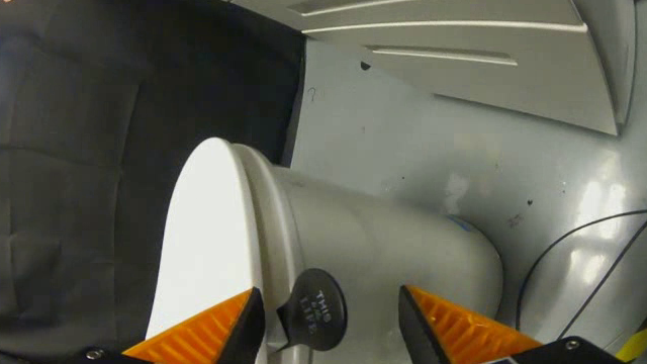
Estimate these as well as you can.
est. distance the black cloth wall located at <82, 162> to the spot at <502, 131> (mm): 1045
